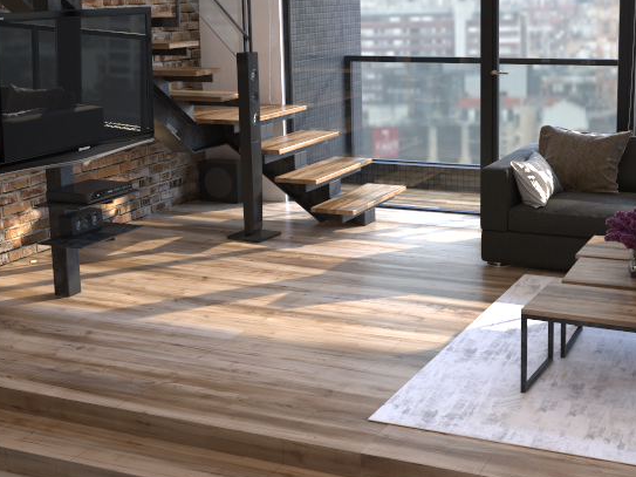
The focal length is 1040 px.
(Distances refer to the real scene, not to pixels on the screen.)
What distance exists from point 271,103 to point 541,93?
2.06m

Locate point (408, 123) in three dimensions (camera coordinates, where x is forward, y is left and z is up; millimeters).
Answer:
(7379, -646, 821)

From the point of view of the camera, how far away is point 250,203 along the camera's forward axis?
266 inches

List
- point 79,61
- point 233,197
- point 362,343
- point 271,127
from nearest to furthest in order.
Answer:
point 362,343, point 79,61, point 271,127, point 233,197

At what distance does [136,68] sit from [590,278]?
2.77 metres

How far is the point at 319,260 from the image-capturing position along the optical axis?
623 centimetres

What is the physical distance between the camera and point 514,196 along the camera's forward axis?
5.94 m

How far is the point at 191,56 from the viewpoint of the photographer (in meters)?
7.85

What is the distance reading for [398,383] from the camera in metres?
4.31

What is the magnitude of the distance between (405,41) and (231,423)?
3.97 metres

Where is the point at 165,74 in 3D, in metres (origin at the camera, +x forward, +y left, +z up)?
(6.46, 0.94, 1.02)

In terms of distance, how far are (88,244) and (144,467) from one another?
1.73 m

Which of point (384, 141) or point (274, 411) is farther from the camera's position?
point (384, 141)

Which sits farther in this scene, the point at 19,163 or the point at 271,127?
the point at 271,127

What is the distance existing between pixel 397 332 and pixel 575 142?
1.97m

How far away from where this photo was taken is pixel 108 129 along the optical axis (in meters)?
5.60

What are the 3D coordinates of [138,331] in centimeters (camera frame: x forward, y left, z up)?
(509, 86, -44)

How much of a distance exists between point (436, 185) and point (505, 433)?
3750 mm

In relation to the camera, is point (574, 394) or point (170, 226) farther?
point (170, 226)

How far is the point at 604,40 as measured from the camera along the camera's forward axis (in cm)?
662

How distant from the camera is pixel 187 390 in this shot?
4.33 metres

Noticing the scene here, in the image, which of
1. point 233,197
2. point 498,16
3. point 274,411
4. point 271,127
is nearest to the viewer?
point 274,411

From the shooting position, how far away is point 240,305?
542 centimetres
